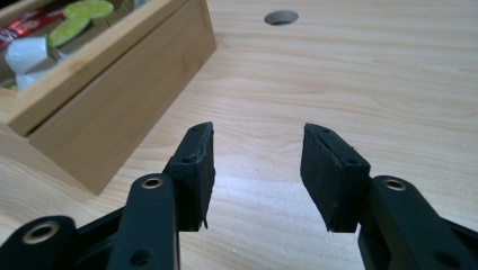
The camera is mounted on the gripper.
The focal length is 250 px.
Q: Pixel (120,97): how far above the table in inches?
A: 1.9 in.
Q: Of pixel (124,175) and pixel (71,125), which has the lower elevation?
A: Pixel (124,175).
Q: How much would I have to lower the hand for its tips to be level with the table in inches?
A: 3.1 in.
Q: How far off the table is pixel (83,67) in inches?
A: 3.4 in.
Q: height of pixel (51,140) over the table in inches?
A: 2.5 in.
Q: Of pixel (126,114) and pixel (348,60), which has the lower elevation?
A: Pixel (348,60).
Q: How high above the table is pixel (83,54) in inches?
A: 3.4 in.
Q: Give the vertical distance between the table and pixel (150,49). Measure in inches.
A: 2.5 in.
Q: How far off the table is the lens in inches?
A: 6.6 in.
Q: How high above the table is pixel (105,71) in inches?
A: 2.9 in.
